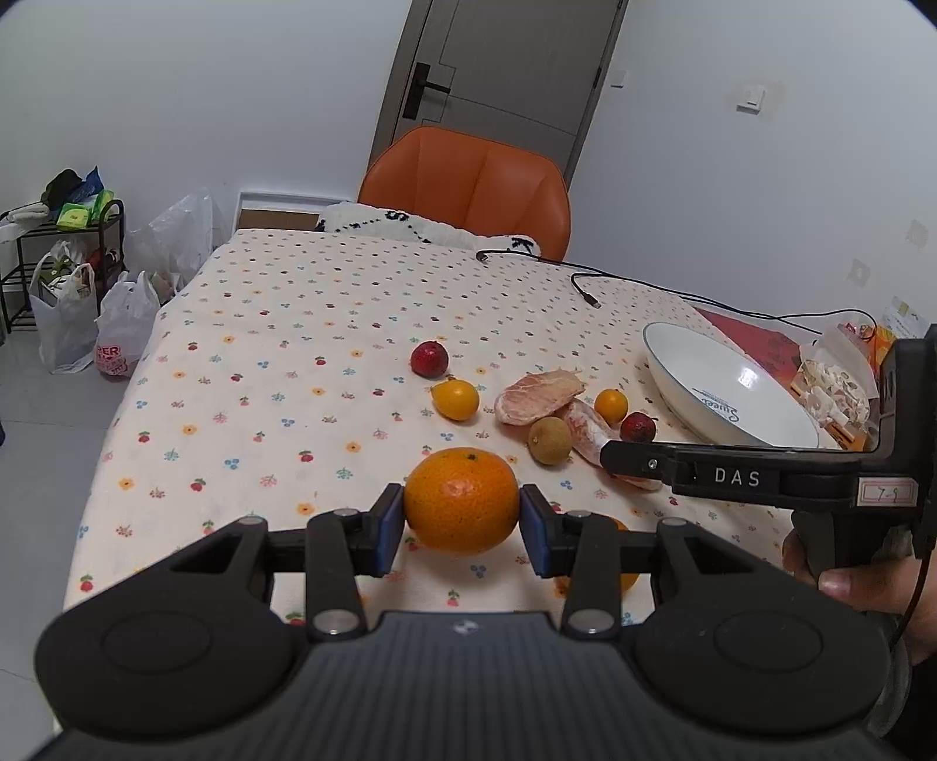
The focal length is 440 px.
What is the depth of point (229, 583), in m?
0.06
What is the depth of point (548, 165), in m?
0.93
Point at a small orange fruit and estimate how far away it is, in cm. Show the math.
Location: (454, 397)
Endpoints: (448, 380), (465, 420)
Size in pixels = √((465 - 448)² + (420 - 380)²) = 43 px
Real size ≈ 2.6 cm
Depth = focal length × real size / size in pixels = 440 × 2.6 / 43 = 26.6 cm
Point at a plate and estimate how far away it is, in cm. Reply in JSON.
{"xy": [724, 394], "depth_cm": 40.7}
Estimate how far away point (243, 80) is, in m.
1.16
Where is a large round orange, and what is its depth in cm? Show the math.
Location: (460, 495)
Endpoints: (461, 447), (461, 554)
Size in pixels = 554 - 447 = 107 px
Real size ≈ 3.7 cm
Depth = focal length × real size / size in pixels = 440 × 3.7 / 107 = 15.2 cm
